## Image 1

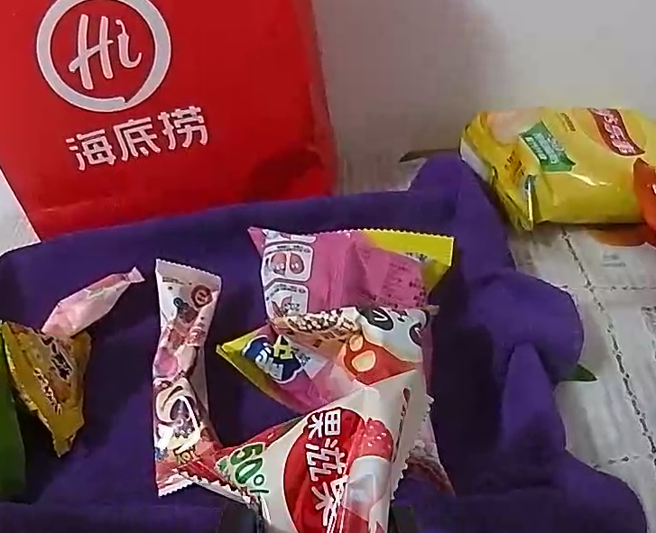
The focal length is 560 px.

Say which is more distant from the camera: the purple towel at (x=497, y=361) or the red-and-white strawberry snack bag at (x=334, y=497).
Between the purple towel at (x=497, y=361) and the red-and-white strawberry snack bag at (x=334, y=497), the object deeper in the scene is the purple towel.

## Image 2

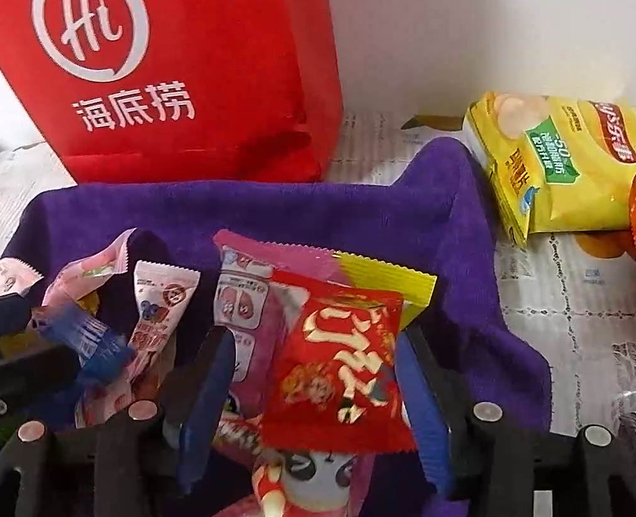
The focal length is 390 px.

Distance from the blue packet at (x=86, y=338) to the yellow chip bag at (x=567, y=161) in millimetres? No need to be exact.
Straight-line distance, the yellow chip bag at (x=567, y=161) to the blue packet at (x=86, y=338): 274 mm.

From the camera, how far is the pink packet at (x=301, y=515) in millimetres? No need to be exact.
In this image, the depth of the pink packet at (x=301, y=515) is roughly 98 mm.

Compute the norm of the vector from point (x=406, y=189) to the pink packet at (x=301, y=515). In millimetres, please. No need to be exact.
The distance separating point (x=406, y=189) and the pink packet at (x=301, y=515) is roughly 172 mm.

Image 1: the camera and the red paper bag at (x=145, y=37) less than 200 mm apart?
No

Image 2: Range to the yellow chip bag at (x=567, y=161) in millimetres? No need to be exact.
Seen from the camera, the yellow chip bag at (x=567, y=161) lies at a depth of 191 mm.

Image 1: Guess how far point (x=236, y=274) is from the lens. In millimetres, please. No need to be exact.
The estimated depth of point (x=236, y=274) from the camera is 344 mm.

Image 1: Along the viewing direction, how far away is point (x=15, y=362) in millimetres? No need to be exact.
Point (x=15, y=362) sits 238 mm from the camera.

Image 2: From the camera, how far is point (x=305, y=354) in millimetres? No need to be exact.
The camera is separated from point (x=305, y=354) by 125 mm.

